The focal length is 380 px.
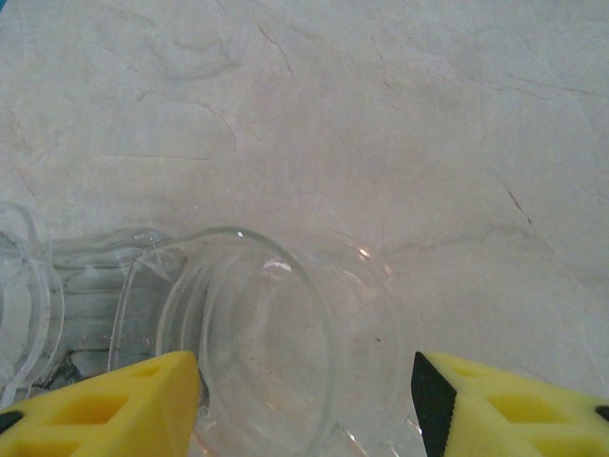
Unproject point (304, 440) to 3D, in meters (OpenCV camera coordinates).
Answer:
(0.002, 0.105, 0.185)

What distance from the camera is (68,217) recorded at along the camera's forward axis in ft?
0.938

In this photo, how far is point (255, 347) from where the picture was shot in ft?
0.674

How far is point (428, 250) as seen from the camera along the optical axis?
0.595 feet

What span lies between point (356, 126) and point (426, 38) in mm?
61

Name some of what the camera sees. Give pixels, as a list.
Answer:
- clear glass dripper [238, 333]

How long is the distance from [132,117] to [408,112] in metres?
0.203

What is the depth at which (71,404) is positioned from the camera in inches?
2.66

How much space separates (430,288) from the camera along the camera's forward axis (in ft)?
0.583

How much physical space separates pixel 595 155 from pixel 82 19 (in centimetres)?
39.7

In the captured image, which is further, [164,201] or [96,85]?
[96,85]

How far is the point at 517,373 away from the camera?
0.158m

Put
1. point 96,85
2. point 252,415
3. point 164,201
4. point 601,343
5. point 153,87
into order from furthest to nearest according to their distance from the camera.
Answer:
point 96,85, point 153,87, point 164,201, point 252,415, point 601,343

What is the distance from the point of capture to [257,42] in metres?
0.249

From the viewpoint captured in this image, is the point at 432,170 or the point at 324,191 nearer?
the point at 432,170

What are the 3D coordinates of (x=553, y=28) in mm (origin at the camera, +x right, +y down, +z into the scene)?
(123, -98, 180)

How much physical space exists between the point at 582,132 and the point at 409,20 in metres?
0.108

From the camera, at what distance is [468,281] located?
0.172 metres
